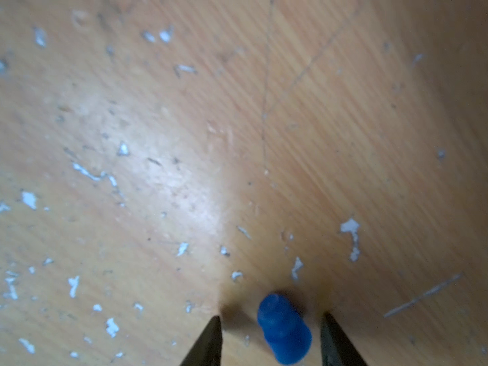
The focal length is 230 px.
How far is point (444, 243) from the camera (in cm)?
7.7
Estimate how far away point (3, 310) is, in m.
0.103
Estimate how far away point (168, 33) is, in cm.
6.0
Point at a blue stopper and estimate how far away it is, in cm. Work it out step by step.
Position in the image: (287, 333)
Opposite edges: (265, 338), (301, 318)
Span in pixels = √((301 − 265)² + (338 − 318)²) = 41 px
True span ≈ 1.6 cm
Depth = focal length × true span / span in pixels = 230 × 1.6 / 41 = 9.0 cm
